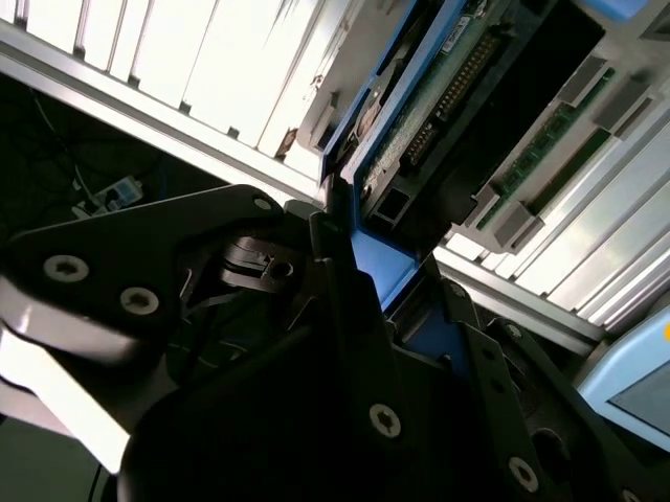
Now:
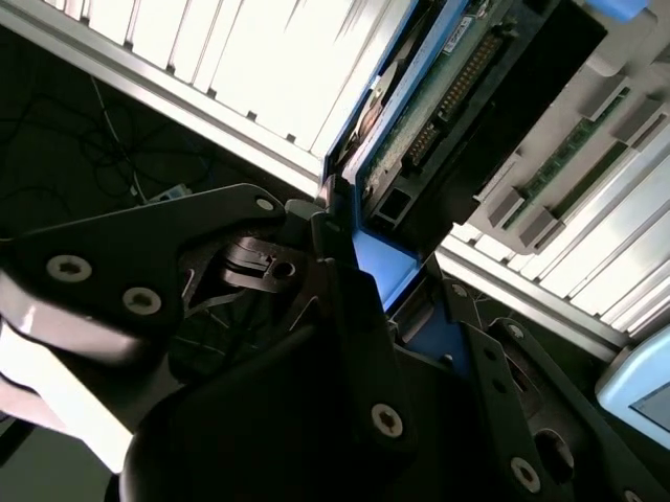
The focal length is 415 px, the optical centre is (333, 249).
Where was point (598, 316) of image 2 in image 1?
[575, 311]
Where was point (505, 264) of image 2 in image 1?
[478, 263]
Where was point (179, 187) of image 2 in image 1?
[126, 180]
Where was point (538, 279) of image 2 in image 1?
[514, 277]
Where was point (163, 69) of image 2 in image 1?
[70, 53]
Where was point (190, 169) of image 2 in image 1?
[137, 160]
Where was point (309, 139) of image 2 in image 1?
[254, 135]
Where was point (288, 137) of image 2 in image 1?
[229, 131]
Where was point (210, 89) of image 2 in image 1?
[132, 77]
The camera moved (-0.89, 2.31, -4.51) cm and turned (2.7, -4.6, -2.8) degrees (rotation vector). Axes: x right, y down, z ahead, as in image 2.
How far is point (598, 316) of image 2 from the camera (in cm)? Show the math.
In image 1: (575, 311)
Lens distortion: small
Corrected for the turn = (575, 311) rotated by (-2.7, 4.6, 2.8) degrees = (620, 348)
Disparity in y = 348 - 316 = 32 px
Pixels from centre = 348 - 249 = 99 px
Depth = (focal length * move down - pixels from centre * move ahead) / disparity = (415 * 2.31 - 99 * (-4.51)) / 32 = (958.65 - (-446.49)) / 32 = 1405.14 / 32 = 43.9 cm
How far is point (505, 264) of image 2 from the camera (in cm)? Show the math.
In image 1: (478, 263)
Lens distortion: small
Corrected for the turn = (478, 263) rotated by (-2.7, 4.6, 2.8) degrees = (516, 292)
Disparity in y = 292 - 264 = 28 px
Pixels from centre = 292 - 249 = 43 px
Depth = (focal length * move down - pixels from centre * move ahead) / disparity = (415 * 2.31 - 43 * (-4.51)) / 28 = (958.65 - (-193.93)) / 28 = 1152.58 / 28 = 41.2 cm
